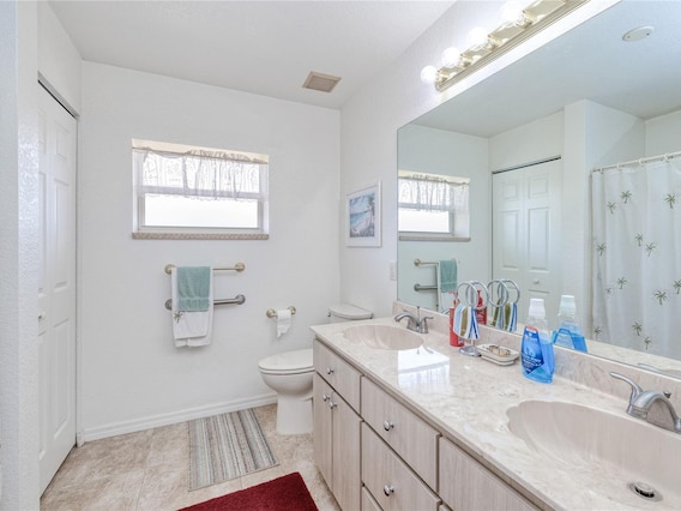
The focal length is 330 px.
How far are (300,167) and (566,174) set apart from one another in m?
1.91

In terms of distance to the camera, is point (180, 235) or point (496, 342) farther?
point (180, 235)

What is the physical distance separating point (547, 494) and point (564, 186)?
955 mm

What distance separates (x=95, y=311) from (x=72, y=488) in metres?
0.94

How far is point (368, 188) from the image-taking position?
2263 millimetres

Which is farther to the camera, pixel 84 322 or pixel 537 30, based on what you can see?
pixel 84 322

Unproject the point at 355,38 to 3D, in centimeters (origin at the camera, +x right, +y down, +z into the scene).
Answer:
(9, -120, 182)

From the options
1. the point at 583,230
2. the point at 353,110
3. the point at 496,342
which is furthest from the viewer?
the point at 353,110

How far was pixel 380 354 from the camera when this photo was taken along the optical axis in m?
1.29

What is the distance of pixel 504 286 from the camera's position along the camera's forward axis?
4.39ft

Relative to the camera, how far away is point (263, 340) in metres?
2.53

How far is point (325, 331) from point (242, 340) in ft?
3.50

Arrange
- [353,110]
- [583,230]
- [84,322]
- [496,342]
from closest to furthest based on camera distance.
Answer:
[583,230] < [496,342] < [84,322] < [353,110]

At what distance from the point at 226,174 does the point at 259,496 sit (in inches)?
78.0

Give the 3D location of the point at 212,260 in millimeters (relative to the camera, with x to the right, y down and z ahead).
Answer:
(-902, 39, 2378)

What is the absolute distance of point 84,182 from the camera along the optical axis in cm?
207

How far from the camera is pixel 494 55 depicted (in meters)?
1.33

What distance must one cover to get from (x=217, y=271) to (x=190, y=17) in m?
1.49

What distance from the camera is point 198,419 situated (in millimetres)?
2346

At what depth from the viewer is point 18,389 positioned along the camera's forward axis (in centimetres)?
108

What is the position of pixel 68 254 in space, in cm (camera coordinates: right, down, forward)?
(-153, 0, 193)

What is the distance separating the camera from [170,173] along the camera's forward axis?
7.57ft
